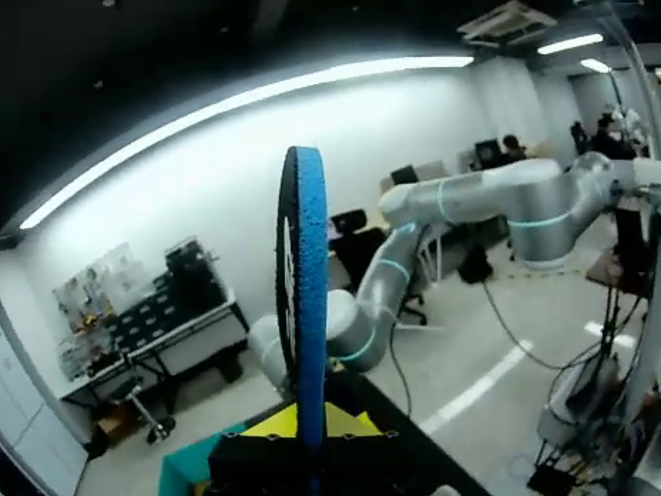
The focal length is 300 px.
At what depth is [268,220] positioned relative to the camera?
3162 mm

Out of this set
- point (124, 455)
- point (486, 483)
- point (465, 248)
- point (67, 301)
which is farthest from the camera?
point (465, 248)

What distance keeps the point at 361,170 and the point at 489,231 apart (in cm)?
197.3

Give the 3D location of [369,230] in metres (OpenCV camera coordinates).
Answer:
(0.281, -0.131, 2.156)

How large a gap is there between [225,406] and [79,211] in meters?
2.685

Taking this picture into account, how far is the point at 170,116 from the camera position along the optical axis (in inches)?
91.10

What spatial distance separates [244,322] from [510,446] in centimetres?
274.9

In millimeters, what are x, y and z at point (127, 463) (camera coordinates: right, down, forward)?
(-1846, 1883, 1719)

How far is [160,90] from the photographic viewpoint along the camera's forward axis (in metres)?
2.322

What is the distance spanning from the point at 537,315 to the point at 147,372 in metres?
3.954

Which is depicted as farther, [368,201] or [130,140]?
[368,201]

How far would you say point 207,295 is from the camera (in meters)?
2.570

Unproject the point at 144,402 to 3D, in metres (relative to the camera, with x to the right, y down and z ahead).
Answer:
(-2.256, 1.799, 2.770)

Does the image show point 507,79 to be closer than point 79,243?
No

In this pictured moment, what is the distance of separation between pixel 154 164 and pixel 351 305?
10.259ft

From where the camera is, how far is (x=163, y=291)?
2.475 m

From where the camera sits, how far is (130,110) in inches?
88.64

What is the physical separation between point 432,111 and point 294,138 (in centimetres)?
204.9

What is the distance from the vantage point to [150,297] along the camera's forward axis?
2430 mm

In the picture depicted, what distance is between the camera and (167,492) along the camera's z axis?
49.6 centimetres

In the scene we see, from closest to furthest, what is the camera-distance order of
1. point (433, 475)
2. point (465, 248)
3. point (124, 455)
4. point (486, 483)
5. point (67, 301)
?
point (433, 475) → point (486, 483) → point (124, 455) → point (67, 301) → point (465, 248)

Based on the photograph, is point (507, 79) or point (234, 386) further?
point (507, 79)

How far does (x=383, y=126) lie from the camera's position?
3565 millimetres
